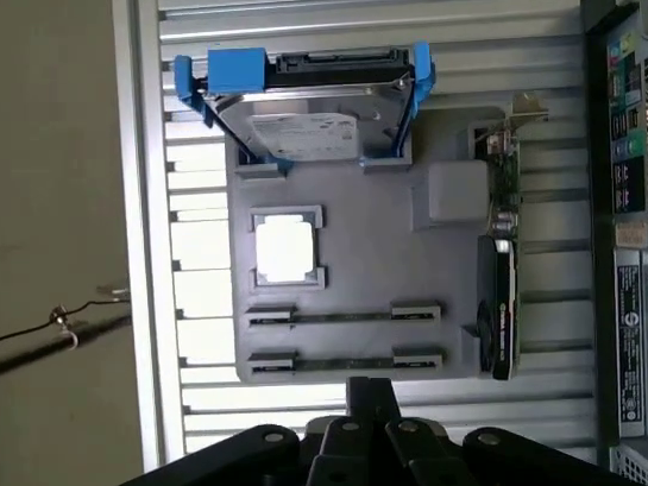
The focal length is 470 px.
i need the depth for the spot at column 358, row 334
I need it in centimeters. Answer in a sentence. The spot at column 358, row 334 sits 36.1 centimeters from the camera.
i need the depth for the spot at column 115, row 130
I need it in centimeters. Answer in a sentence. The spot at column 115, row 130 sits 128.1 centimeters from the camera.
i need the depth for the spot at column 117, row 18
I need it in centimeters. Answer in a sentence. The spot at column 117, row 18 sits 38.2 centimeters from the camera.
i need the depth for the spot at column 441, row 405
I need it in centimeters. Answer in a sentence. The spot at column 441, row 405 sits 36.9 centimeters from the camera.
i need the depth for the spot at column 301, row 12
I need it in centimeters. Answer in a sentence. The spot at column 301, row 12 sits 37.6 centimeters from the camera.
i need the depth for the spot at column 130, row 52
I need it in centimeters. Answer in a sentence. The spot at column 130, row 52 sits 38.0 centimeters from the camera.
